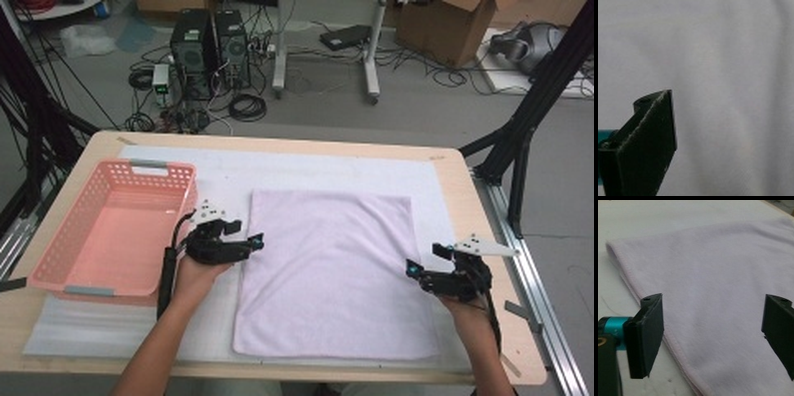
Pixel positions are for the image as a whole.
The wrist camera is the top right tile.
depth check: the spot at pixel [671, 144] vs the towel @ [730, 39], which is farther the towel @ [730, 39]
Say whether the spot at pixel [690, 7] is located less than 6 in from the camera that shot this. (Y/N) N
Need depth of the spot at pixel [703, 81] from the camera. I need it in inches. approx. 7.7 in
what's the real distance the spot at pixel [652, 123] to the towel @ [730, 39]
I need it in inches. approx. 5.7 in
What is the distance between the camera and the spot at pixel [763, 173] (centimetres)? approx. 14.3 cm
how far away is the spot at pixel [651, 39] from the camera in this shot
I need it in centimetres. approx. 24.3 cm
